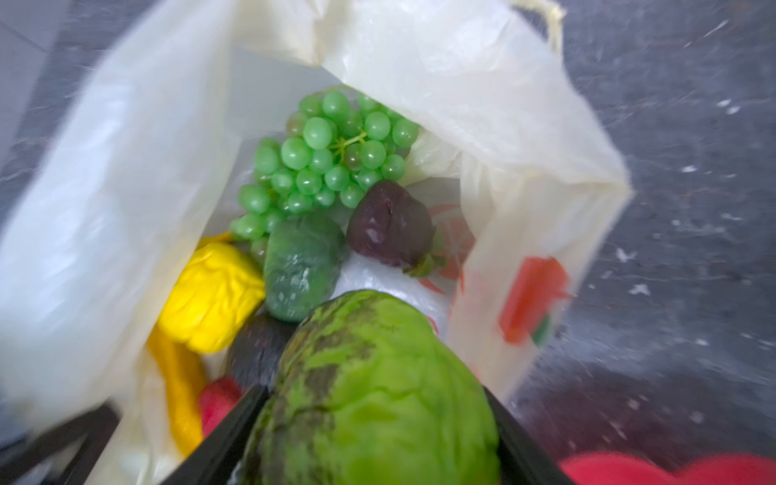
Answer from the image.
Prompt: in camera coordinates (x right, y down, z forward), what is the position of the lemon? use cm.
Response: (-10.6, 3.2, 17.9)

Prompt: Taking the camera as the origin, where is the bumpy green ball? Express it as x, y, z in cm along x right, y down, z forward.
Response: (0.2, 2.8, 6.1)

